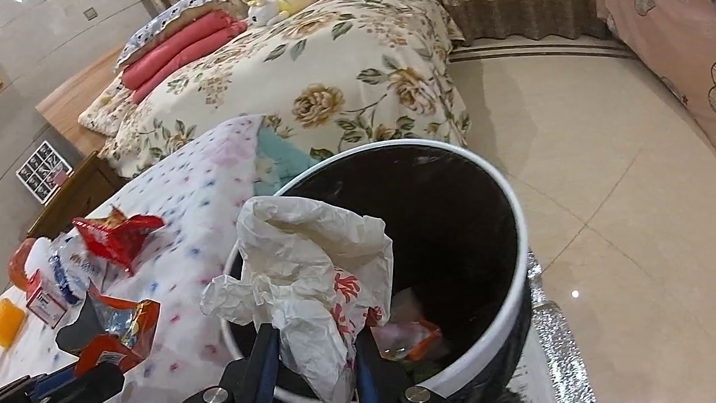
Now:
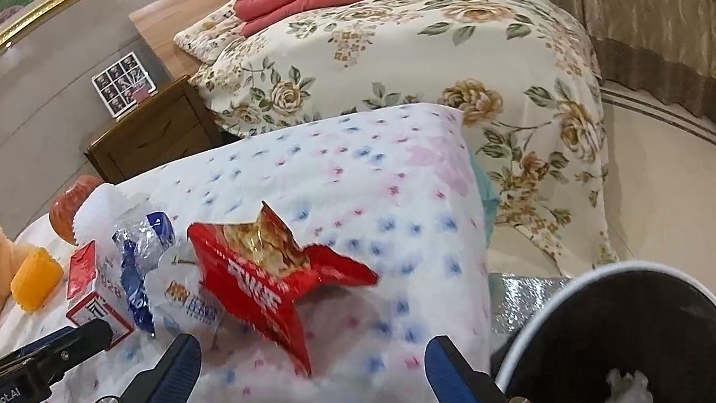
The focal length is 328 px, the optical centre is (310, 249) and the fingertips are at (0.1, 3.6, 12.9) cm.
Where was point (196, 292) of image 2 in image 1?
[85, 258]
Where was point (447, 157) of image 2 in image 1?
[224, 148]
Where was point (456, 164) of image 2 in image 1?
[231, 151]
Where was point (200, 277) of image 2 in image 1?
[86, 249]
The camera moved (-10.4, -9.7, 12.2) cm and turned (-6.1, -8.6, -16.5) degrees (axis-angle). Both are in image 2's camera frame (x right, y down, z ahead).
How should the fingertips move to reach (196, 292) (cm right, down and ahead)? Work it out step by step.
Match in image 1: (85, 258)
Lens distortion: too large to triangulate
Estimated depth ≈ 15.8 cm
Right of the camera ≈ -5.8 cm
Down from the camera ≈ 2.2 cm
Offset = (right, down, depth) − fingertips = (-5.8, 2.2, 15.8) − (0.1, 3.6, 12.9) = (-5.9, -1.4, 2.9) cm
Between the fingers? no
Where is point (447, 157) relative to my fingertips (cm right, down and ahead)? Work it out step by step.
Match in image 1: (224, 148)
Lens distortion: too large to triangulate
Estimated depth ≈ 21.8 cm
Right of the camera ≈ 10.1 cm
Down from the camera ≈ -6.7 cm
Offset = (right, down, depth) − fingertips = (10.1, -6.7, 21.8) − (0.1, 3.6, 12.9) = (10.0, -10.3, 8.9) cm
Between the fingers? no
